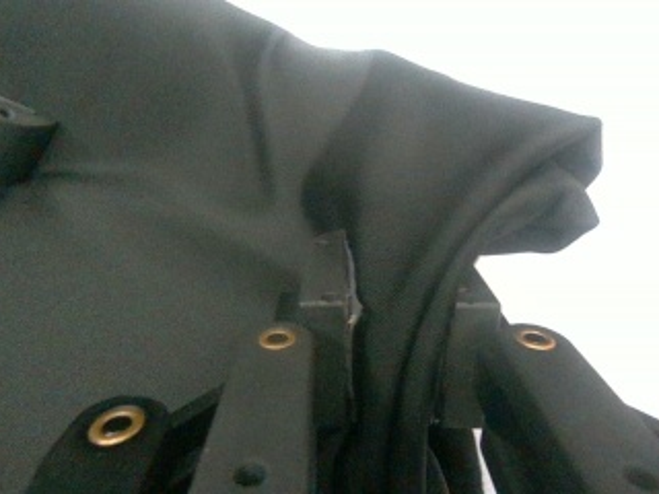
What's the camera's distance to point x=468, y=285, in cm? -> roughly 7.8 centimeters
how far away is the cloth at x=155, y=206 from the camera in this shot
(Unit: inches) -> roughly 5.3 inches
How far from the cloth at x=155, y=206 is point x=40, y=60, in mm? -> roughly 81 millimeters
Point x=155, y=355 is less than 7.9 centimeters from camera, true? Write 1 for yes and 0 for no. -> 0
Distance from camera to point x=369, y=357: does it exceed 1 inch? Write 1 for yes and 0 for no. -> 1
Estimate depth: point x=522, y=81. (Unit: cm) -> roughly 16.3 centimeters
